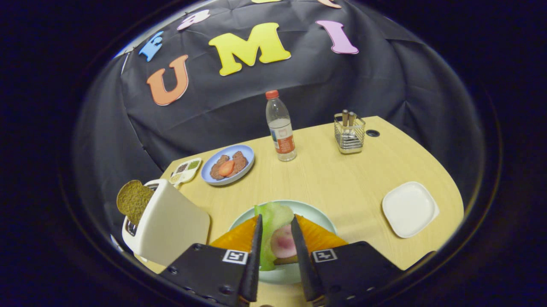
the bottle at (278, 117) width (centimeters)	5.9
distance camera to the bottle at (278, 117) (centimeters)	34.0
